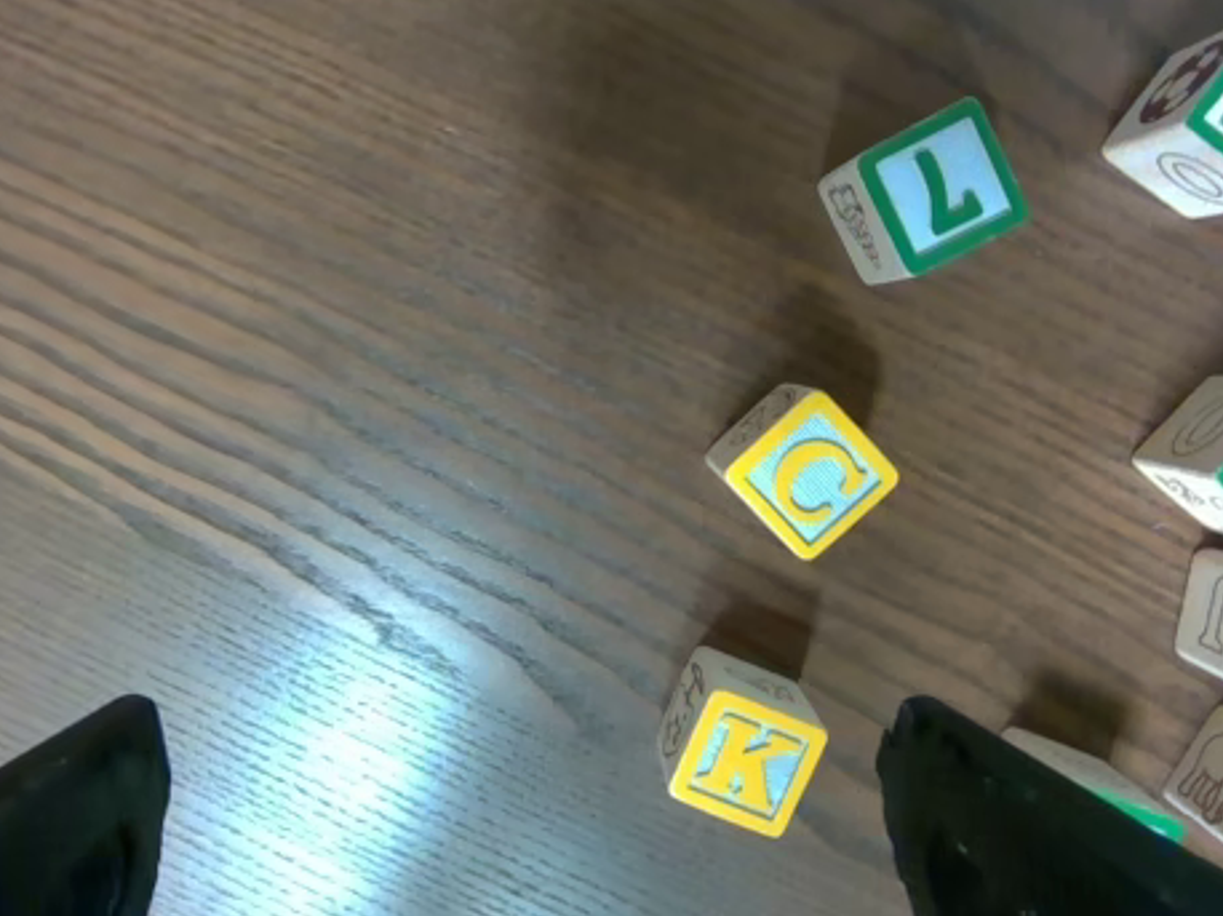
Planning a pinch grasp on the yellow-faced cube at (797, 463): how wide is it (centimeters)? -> 3.4 centimeters.
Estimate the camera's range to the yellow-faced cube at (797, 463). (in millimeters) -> 198 millimeters.
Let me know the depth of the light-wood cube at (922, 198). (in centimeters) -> 19.0 centimeters.
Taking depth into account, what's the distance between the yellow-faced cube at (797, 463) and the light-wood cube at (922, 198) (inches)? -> 2.5 inches.
